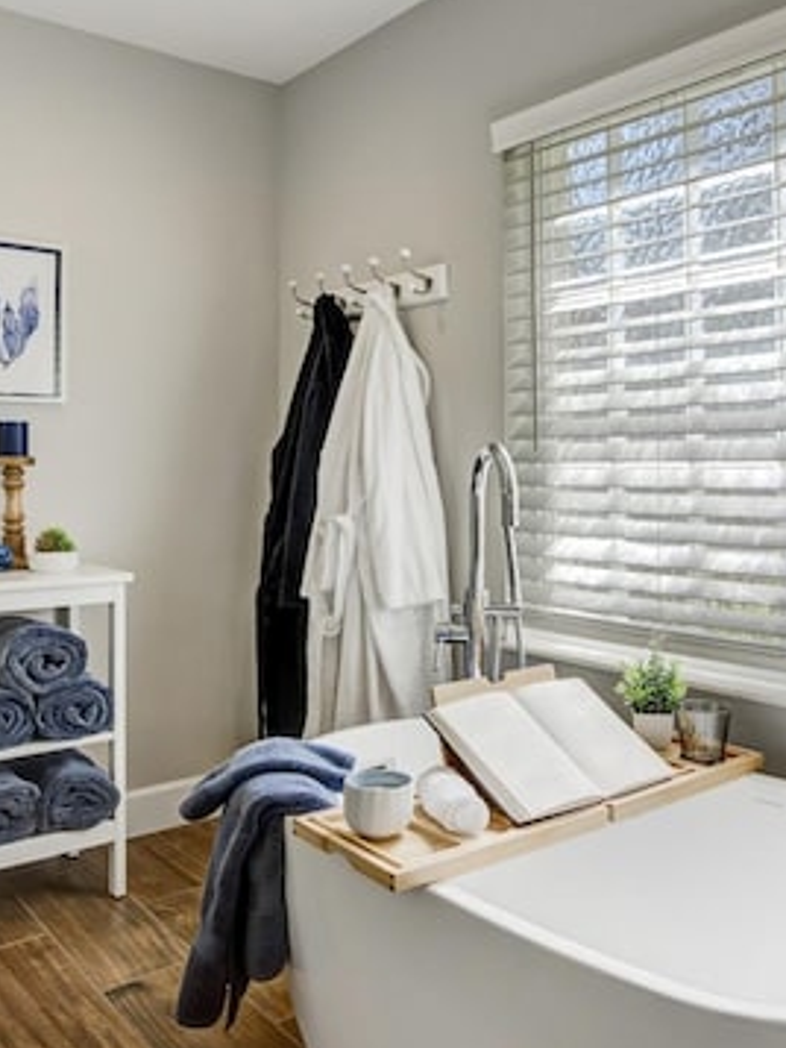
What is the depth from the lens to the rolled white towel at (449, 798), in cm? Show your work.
Edge pixels: (422, 774), (483, 833)
True span parallel to the image plane ≈ 13.4 cm
Span in pixels = √((483 − 422)² + (833 − 774)²) = 85 px
Focal length ≈ 980 px
Distance = focal length × true span ÷ span in pixels = 980 × 13.4 ÷ 85 = 154.5 cm
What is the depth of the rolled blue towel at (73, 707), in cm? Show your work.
Edge pixels: (33, 707), (113, 707)
True span parallel to the image plane ≈ 20.7 cm
Span in pixels = 113 − 33 = 80 px
Distance = focal length × true span ÷ span in pixels = 980 × 20.7 ÷ 80 = 253.6 cm
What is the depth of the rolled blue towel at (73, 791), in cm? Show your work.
Edge pixels: (53, 752), (87, 829)
True span parallel to the image plane ≈ 21.8 cm
Span in pixels = √((87 − 53)² + (829 − 752)²) = 84 px
Distance = focal length × true span ÷ span in pixels = 980 × 21.8 ÷ 84 = 254.3 cm
